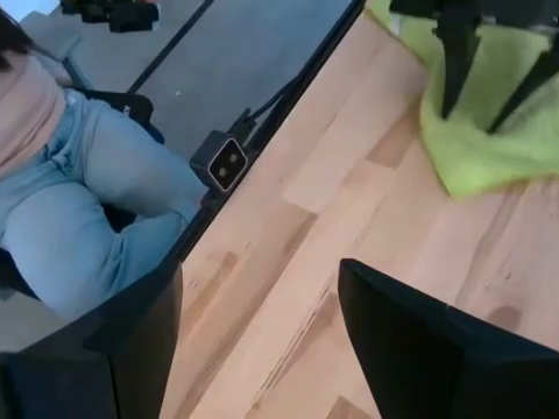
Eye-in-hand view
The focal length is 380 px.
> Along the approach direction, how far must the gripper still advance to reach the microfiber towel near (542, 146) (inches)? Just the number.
8.1
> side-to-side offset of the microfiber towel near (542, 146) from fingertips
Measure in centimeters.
24.4 to the right
